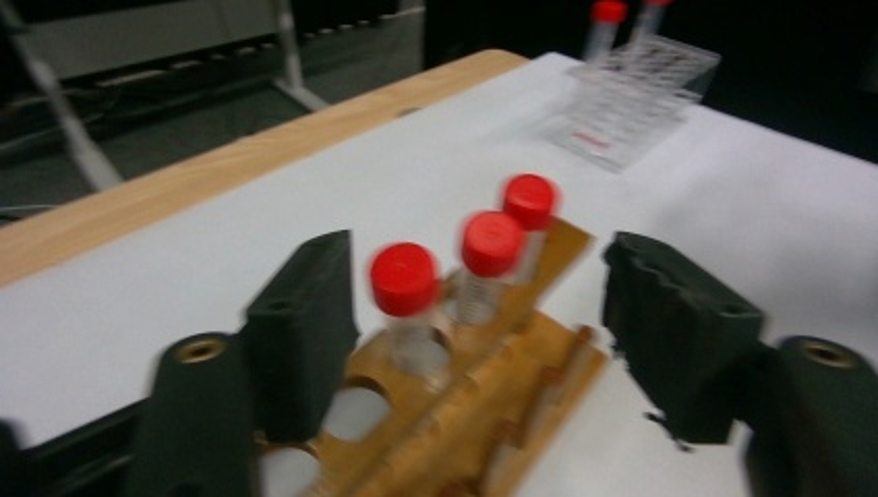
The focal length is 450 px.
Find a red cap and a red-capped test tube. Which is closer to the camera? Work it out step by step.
Red cap: pixel (404, 266), depth ≈ 13.1 cm
Red-capped test tube: pixel (529, 191), depth ≈ 16.0 cm
Depths: 13.1 < 16.0
Closer to the camera: red cap
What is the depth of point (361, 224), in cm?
34.1
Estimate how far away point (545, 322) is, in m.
0.266
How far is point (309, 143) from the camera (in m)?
0.455
